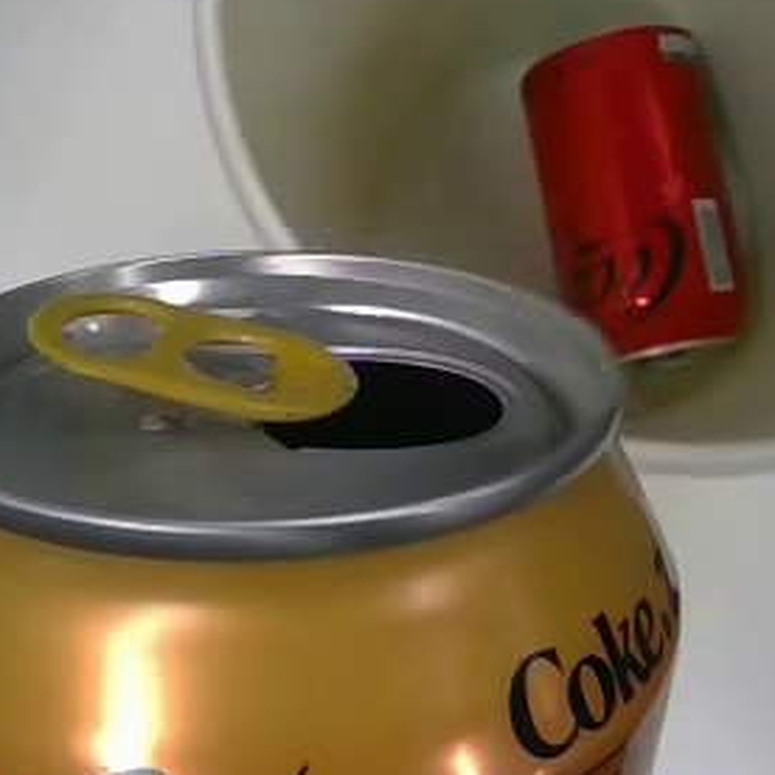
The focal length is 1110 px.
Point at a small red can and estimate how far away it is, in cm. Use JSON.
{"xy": [638, 189], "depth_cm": 39.3}
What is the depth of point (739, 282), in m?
0.397
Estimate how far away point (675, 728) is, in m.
0.447
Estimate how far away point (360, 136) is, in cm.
39.7
